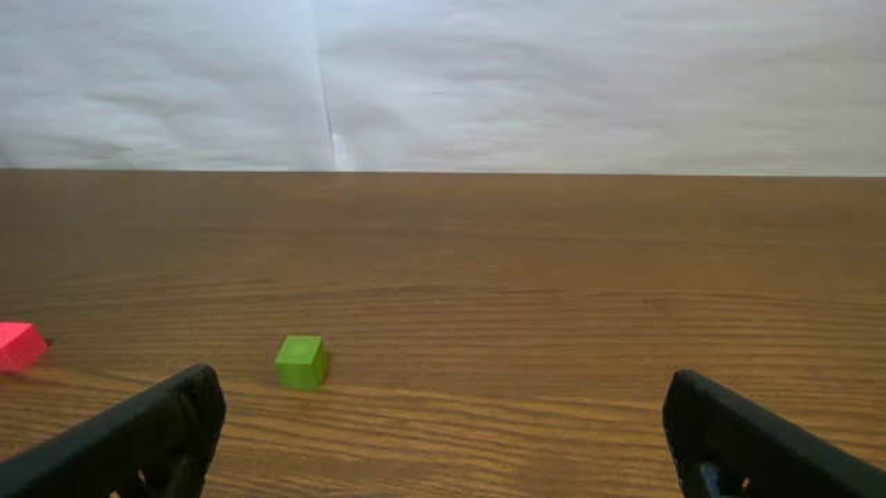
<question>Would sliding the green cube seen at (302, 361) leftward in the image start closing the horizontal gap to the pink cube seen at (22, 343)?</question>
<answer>yes</answer>
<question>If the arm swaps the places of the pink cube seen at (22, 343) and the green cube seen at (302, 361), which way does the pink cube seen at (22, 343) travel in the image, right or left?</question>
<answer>right</answer>
